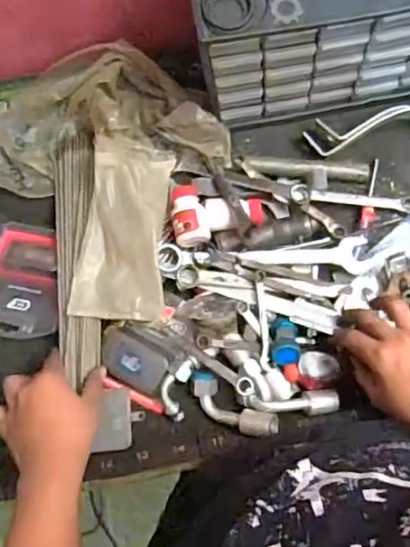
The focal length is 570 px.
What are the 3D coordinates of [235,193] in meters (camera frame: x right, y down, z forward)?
(0.037, -0.097, 0.688)

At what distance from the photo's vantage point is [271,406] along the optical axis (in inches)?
25.22

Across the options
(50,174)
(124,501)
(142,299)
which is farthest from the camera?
(124,501)

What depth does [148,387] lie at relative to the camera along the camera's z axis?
2.137 ft

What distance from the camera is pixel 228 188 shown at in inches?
27.10

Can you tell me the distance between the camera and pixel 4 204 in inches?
30.35

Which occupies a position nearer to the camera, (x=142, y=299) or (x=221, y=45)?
(x=221, y=45)

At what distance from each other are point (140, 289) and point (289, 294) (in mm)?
170

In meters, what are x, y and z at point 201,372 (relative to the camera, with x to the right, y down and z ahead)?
(-0.003, 0.112, 0.663)

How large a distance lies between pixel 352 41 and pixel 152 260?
1.042 feet

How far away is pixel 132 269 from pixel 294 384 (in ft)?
0.736

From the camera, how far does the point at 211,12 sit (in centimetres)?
52.4

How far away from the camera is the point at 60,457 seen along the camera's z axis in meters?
0.533

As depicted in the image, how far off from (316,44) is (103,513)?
45.97 inches

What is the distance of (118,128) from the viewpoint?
67.1cm

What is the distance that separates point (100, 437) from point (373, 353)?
31.4 cm

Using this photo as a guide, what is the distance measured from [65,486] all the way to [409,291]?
1.332ft

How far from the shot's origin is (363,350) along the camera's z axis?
575 millimetres

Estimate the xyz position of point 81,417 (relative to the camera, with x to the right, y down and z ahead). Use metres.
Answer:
(-0.119, 0.138, 0.571)

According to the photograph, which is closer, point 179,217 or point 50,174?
point 179,217

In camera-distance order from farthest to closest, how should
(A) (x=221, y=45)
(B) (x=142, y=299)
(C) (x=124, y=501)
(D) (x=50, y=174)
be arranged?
(C) (x=124, y=501) → (D) (x=50, y=174) → (B) (x=142, y=299) → (A) (x=221, y=45)

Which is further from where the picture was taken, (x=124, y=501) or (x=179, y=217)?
(x=124, y=501)

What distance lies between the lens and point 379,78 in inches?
25.83
